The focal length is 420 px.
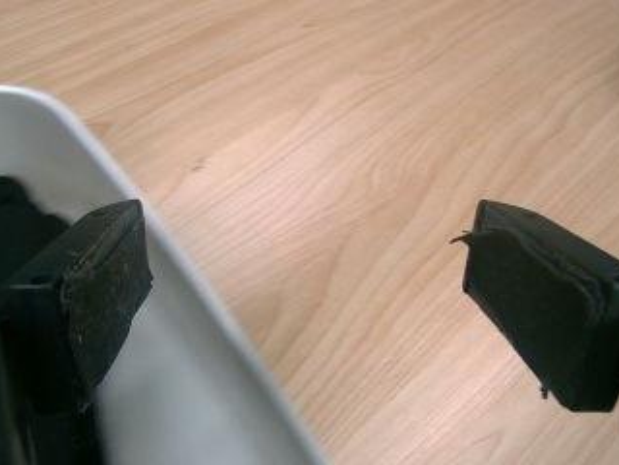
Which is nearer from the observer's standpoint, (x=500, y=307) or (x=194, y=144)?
(x=500, y=307)

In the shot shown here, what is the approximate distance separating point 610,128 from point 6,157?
1.351 ft

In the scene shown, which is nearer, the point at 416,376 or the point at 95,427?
the point at 95,427

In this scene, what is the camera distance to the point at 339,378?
0.228 metres

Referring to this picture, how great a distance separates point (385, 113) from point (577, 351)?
0.864 feet

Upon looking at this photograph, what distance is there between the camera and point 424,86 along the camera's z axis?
331 millimetres

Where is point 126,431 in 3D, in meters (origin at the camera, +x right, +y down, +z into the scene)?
(-0.089, 0.097, 0.199)

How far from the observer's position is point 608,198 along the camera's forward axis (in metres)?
0.311

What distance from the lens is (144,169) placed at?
10.35 inches

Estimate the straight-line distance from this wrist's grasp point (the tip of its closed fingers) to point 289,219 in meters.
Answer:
0.153

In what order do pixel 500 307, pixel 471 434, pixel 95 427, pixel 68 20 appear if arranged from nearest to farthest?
pixel 500 307, pixel 95 427, pixel 471 434, pixel 68 20

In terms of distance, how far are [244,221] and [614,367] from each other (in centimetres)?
20.9

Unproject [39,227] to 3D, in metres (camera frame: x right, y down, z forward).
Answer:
(-0.142, -0.003, 0.210)

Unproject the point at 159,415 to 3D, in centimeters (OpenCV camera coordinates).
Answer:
(-7.5, 9.1, 20.4)

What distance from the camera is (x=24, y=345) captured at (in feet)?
0.219

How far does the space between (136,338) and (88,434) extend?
0.162ft

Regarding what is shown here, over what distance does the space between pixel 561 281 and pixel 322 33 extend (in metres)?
0.315

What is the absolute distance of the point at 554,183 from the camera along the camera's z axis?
310mm

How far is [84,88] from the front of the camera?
282 mm

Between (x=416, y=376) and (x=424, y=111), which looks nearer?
(x=416, y=376)

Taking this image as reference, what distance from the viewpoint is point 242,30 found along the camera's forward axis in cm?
32.9

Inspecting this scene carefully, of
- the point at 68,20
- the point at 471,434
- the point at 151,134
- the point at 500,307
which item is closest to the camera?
the point at 500,307

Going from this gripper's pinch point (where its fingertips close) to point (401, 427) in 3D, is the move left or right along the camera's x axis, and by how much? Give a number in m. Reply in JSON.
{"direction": "right", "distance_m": 0.046}

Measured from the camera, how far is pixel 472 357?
246 millimetres

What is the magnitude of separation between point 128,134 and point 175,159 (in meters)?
0.037

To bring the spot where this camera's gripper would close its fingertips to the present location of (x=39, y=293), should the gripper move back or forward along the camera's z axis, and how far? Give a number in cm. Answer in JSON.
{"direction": "back", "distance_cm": 4.8}

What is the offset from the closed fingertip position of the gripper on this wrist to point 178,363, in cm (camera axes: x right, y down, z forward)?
(-7.1, 6.7, 10.4)
